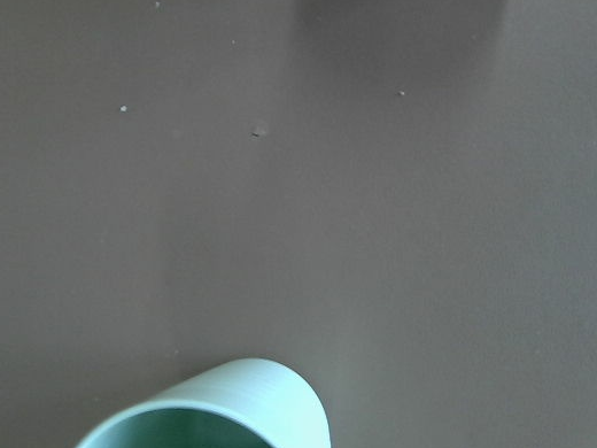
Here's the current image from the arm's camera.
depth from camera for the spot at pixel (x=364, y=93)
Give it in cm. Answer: Roughly 20.4cm.
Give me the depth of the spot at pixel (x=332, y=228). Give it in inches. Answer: It's 8.1in away.
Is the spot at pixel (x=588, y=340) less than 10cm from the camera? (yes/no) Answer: No
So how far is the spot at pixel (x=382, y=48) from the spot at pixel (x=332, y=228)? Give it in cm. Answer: roughly 7.1cm
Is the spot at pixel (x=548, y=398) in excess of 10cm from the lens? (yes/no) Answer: Yes
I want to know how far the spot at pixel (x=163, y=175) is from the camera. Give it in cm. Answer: Somewhere near 21.6cm.
